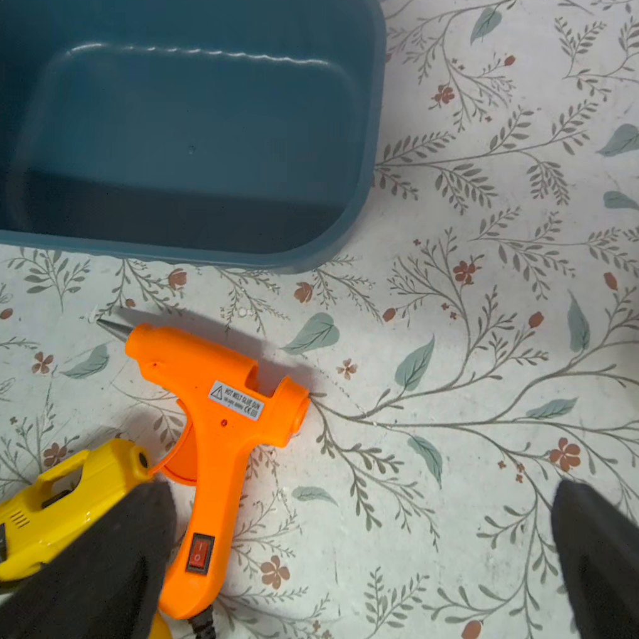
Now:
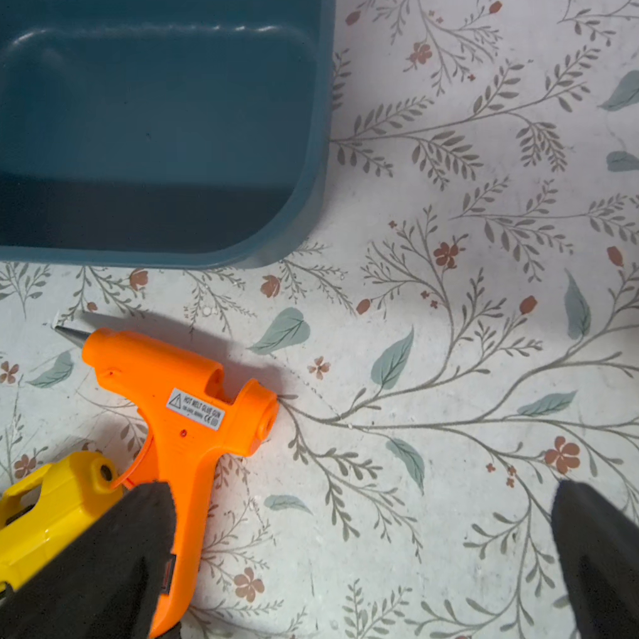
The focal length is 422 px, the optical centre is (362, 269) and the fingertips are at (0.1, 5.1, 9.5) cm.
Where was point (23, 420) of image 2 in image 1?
[55, 409]
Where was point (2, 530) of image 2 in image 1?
[41, 511]
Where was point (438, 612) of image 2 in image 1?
[453, 598]
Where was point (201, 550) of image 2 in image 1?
[232, 538]
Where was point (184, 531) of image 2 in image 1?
[223, 516]
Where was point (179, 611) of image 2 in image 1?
[213, 593]
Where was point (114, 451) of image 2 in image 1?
[146, 441]
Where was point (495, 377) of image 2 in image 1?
[507, 383]
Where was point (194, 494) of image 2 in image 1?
[232, 482]
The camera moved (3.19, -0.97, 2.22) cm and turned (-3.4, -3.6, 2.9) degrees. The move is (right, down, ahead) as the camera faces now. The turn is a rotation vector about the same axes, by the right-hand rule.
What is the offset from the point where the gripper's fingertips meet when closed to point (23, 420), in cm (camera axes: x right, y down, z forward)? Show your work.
Same point in image 1: (55, 409)
Lens distortion: small
Corrected for the turn = (55, 409) rotated by (3.4, 3.6, -2.9) degrees = (105, 390)
Shift in x = 105 − 23 = 82 px
Pixels from centre = 105 − 362 = -257 px
Depth = (focal length × move right − pixels from centre × move ahead) ÷ shift = (422 × 3.19 − (-257) × 2.22) ÷ 82 = (1346.18 − (-570.54)) ÷ 82 = 1916.72 ÷ 82 = 23.4 cm
Right of the camera ≈ -18.8 cm
Down from the camera ≈ 7.8 cm
Offset = (right, down, depth) − fingertips = (-18.8, 7.8, 23.4) − (0.1, 5.1, 9.5) = (-18.9, 2.7, 13.9) cm
Would the fingertips close on that exact spot? no
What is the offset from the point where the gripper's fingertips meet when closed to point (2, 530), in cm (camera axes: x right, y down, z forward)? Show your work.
Same point in image 1: (41, 511)
Lens distortion: small
Corrected for the turn = (41, 511) rotated by (3.4, 3.6, -2.9) degrees = (101, 483)
Shift in x = 101 − 2 = 99 px
Pixels from centre = 101 − 362 = -261 px
Depth = (focal length × move right − pixels from centre × move ahead) ÷ shift = (422 × 3.19 − (-261) × 2.22) ÷ 99 = (1346.18 − (-579.42)) ÷ 99 = 1925.6 ÷ 99 = 19.5 cm
Right of the camera ≈ -16.7 cm
Down from the camera ≈ 11.3 cm
Offset = (right, down, depth) − fingertips = (-16.7, 11.3, 19.5) − (0.1, 5.1, 9.5) = (-16.8, 6.2, 10.0) cm
Would the fingertips close on that exact spot? no
